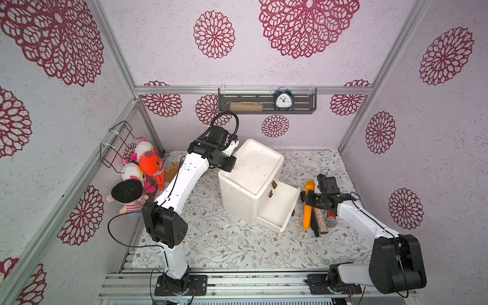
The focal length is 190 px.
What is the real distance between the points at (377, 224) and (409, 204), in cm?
43.1
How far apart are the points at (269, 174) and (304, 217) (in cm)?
26.6
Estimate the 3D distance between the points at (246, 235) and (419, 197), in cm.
71.5
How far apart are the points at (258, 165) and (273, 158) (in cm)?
8.5
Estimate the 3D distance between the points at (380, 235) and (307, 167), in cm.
72.4
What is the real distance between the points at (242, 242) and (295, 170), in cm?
53.6
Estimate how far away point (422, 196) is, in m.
0.72
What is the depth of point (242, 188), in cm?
74.5
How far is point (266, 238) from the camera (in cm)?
88.3
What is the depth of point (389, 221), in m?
0.88
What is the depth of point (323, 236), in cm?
88.9
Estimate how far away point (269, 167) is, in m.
0.83
